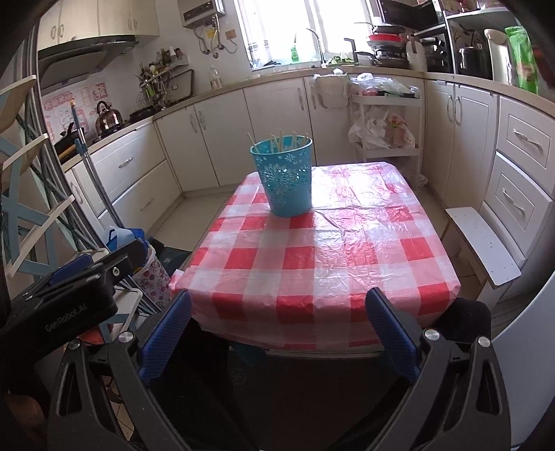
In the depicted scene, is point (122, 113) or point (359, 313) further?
point (122, 113)

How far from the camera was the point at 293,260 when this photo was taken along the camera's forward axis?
0.38 metres

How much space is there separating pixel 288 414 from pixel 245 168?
142.7 centimetres

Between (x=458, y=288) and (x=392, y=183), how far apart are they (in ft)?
1.18

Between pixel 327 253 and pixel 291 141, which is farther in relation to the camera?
pixel 291 141

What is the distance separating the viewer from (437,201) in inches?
39.81

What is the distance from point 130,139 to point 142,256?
56.49 inches

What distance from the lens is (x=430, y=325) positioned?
271 mm

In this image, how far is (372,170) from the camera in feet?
1.95

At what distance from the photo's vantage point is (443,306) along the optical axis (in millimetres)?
249

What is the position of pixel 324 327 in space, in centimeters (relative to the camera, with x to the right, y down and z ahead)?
(7.1, 14.9, 30.3)

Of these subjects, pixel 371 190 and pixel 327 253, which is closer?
pixel 327 253

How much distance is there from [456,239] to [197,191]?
5.782 feet

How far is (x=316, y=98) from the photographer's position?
1.05 meters

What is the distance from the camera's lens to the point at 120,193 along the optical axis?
1.04 meters

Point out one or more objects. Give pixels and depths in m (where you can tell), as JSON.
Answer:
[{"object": "white stool", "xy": [482, 243]}, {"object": "small table", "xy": [347, 250], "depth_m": 0.372}]

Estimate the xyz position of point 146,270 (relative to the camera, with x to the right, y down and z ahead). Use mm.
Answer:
(-531, 155, 726)

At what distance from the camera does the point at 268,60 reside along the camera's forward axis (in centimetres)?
136.7
